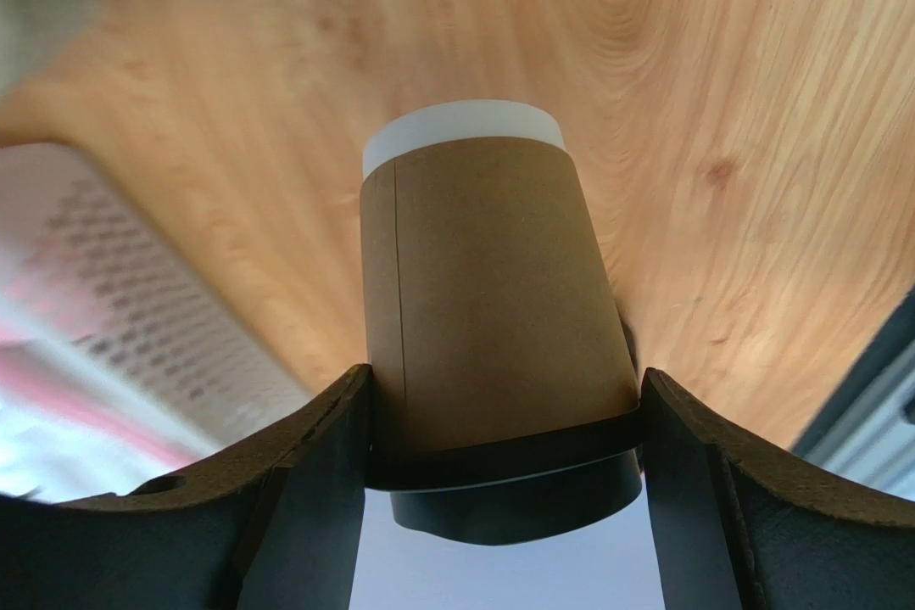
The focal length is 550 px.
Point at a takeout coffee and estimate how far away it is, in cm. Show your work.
Position in the image: (487, 293)
Opposite edges: (498, 100), (505, 544)
Size in the image = √((505 − 498)² + (544 − 100)²) = 444 px
Real size ≈ 10.8 cm
Distance from the camera = focal length × real size ÷ size in the image = 550 × 10.8 ÷ 444 = 13.4 cm
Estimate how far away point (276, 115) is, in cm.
25.0
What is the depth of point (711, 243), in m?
0.284
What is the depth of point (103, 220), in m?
0.273
